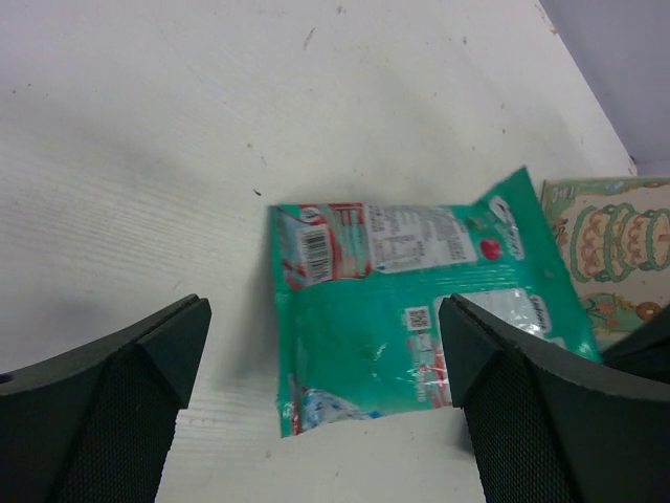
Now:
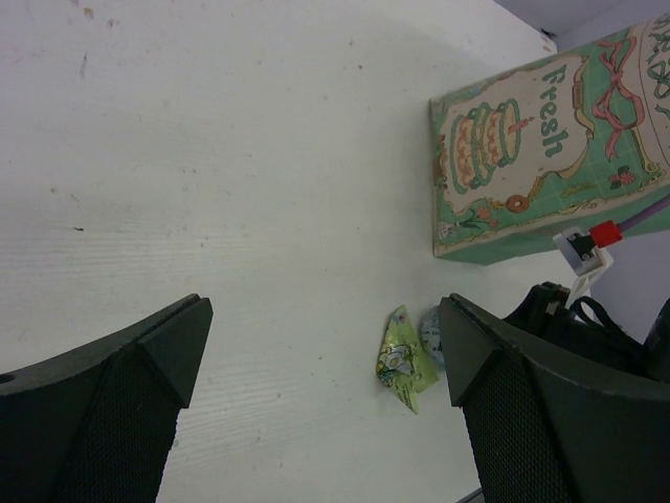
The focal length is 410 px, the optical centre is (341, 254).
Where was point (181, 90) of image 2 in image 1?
[376, 95]
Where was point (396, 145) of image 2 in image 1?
hidden
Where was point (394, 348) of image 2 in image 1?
hidden
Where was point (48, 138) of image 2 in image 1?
[261, 95]
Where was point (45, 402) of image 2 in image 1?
on the gripper
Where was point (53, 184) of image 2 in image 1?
[252, 143]
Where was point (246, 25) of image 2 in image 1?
[436, 57]
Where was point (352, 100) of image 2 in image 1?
[497, 159]
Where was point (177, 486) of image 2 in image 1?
out of view
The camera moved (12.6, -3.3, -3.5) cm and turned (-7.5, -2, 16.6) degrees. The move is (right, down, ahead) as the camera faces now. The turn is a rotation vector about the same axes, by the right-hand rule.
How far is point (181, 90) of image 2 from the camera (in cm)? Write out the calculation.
In image 1: (376, 95)
Lens distortion: small
Corrected for the turn = (376, 95) rotated by (7.5, 2, -16.6) degrees = (335, 24)
Shift in x = 335 - 181 = 154 px
Pixels from centre = 335 - 341 = -6 px
Depth = (focal length * move right - pixels from centre * move ahead) / shift = (410 * 12.6 - (-6) * (-3.5)) / 154 = (5166 - 21) / 154 = 5145 / 154 = 33.4 cm
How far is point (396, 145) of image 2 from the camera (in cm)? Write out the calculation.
In image 1: hidden, so can't triangulate
Depth by eye ~ 48.0 cm
